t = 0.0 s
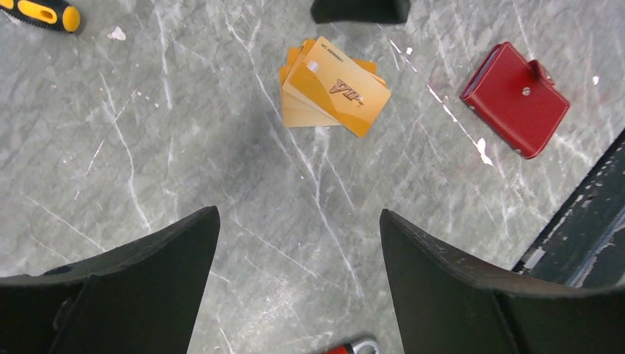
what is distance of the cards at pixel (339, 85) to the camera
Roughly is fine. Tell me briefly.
292 mm, roughly.
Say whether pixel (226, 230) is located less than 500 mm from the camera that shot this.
Yes.
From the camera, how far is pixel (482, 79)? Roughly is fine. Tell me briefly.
317 mm from the camera.
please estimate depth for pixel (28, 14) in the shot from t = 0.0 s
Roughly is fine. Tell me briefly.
220 mm, roughly.
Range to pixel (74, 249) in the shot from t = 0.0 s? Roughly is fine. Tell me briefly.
252 mm, roughly.
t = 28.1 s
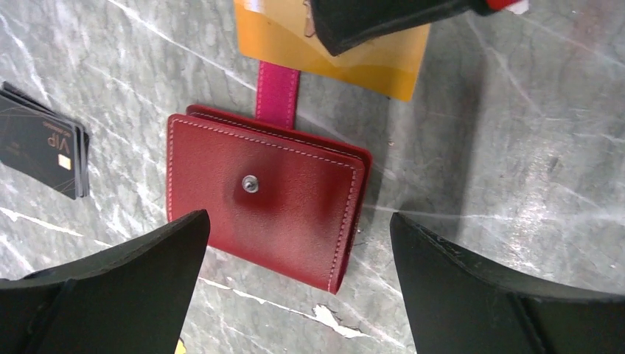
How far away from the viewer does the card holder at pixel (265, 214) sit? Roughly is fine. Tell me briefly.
Estimated at 160 mm.
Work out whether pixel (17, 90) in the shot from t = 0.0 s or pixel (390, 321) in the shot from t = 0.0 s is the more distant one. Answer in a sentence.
My answer is pixel (390, 321) in the shot from t = 0.0 s.
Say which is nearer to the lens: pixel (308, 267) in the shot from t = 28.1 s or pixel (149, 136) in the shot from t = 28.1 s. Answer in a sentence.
Pixel (308, 267) in the shot from t = 28.1 s is closer to the camera.
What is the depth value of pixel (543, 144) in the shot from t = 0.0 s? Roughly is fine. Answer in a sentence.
It's 335 mm away.
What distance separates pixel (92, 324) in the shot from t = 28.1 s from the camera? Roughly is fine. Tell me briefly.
Somewhere near 70 mm.
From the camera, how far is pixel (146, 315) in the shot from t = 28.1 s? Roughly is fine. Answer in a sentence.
That's 93 mm.
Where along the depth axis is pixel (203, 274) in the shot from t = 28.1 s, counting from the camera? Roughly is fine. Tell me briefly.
Close to 213 mm.
